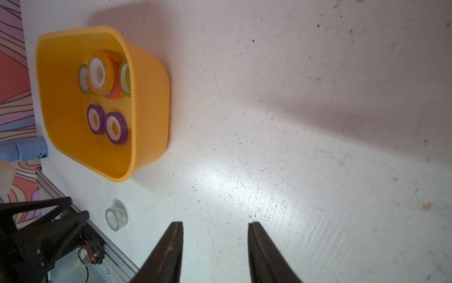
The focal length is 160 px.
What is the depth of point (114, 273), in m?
0.38
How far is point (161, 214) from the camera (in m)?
0.27
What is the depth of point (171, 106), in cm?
22.3
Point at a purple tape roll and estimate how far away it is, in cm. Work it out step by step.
Position in the image: (116, 128)
Edges: (112, 112), (120, 143)
Size in pixels = √((120 - 112)² + (143 - 112)²) = 32 px
Actual size ≈ 5.3 cm
Depth = focal length × actual size / size in pixels = 160 × 5.3 / 32 = 26.5 cm
